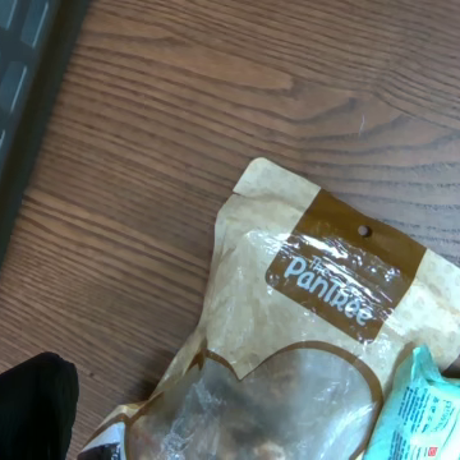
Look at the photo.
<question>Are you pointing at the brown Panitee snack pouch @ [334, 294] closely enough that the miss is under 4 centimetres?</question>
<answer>No.</answer>
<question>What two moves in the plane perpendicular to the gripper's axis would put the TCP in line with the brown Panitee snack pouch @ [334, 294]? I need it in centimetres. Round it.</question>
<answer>4 centimetres to the right / 6 centimetres down.</answer>
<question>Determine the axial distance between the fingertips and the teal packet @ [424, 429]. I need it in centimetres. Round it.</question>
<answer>7 centimetres.</answer>
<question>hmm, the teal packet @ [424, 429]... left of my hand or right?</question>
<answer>Right.</answer>
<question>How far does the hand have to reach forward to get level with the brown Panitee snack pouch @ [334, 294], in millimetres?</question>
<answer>116 millimetres.</answer>
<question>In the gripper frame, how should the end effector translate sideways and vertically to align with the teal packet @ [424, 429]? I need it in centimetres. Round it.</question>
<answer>8 centimetres to the right / 11 centimetres down.</answer>
